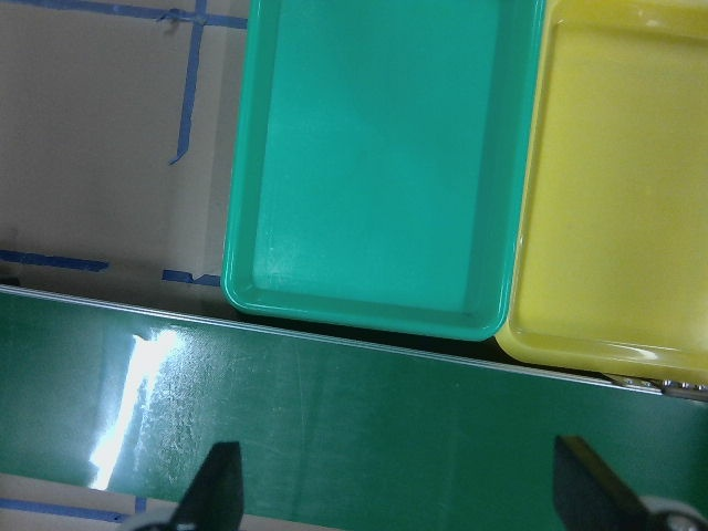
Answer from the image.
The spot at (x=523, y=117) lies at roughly 17.2 in from the camera.
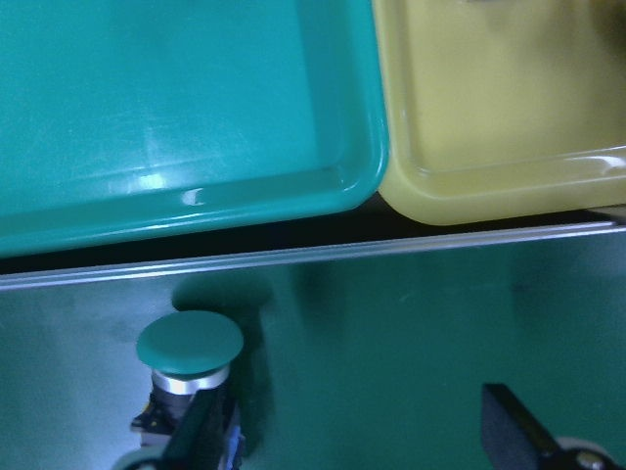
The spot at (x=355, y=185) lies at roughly 8.3 in from the camera.
